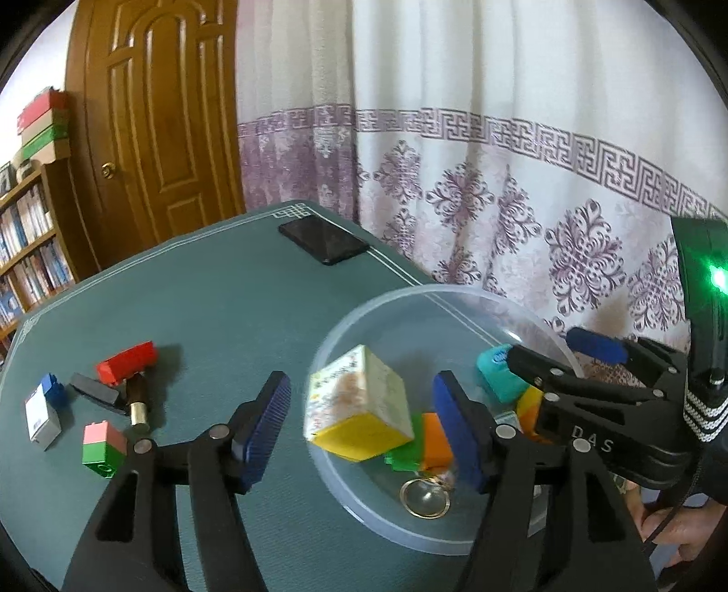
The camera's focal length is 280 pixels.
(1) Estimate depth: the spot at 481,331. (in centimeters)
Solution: 26.6 cm
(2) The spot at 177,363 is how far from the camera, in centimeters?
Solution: 23.8 cm
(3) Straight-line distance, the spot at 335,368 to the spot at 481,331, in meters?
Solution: 0.170 m
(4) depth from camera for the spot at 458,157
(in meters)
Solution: 0.363 m
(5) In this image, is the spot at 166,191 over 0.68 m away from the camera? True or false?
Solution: true
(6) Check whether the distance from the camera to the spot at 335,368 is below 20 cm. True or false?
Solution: true
